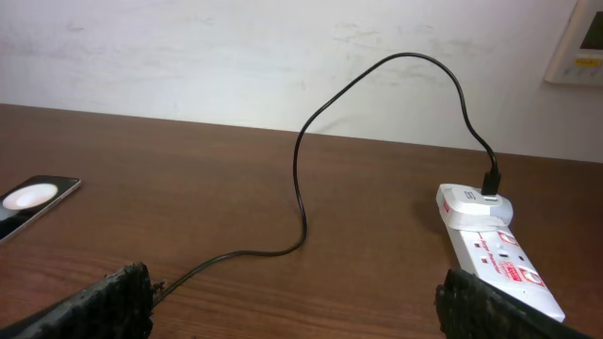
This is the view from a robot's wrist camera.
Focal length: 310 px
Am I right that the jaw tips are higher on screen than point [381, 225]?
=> No.
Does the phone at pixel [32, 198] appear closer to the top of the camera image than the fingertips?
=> Yes.
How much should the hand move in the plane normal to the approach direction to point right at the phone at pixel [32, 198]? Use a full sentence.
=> To center the phone at pixel [32, 198] on the tool axis, the gripper moves 34.3 cm to the left and 12.5 cm down.
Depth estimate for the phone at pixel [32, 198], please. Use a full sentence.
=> The estimated depth of the phone at pixel [32, 198] from the camera is 38.8 cm.
